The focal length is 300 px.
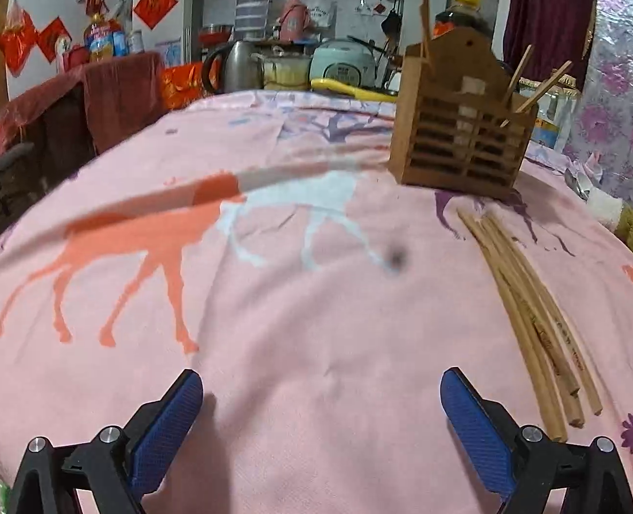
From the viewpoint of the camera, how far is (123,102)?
1337 mm

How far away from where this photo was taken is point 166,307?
0.152m

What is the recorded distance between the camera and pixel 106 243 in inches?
7.51

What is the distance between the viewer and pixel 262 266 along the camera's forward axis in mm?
183

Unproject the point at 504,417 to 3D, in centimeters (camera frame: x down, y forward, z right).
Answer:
(4.8, 6.9, 5.8)

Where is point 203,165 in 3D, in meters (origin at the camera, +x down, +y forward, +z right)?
(-0.102, 0.301, -0.122)

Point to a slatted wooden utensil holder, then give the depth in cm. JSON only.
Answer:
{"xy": [460, 132], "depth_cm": 25.9}

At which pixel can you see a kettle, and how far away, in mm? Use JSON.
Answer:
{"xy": [234, 67], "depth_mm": 839}

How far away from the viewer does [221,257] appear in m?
0.187

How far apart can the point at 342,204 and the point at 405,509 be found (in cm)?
22.1

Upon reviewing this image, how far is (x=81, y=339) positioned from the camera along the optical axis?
0.125 metres

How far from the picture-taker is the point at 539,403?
0.114 metres

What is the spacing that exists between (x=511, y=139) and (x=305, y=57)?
0.834 m

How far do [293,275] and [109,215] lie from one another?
17.4cm

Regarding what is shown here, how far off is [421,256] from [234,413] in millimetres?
161

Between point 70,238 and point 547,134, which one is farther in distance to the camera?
point 547,134

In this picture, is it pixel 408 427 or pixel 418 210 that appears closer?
pixel 408 427

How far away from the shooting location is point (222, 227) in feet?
0.702

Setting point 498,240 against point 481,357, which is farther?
point 498,240
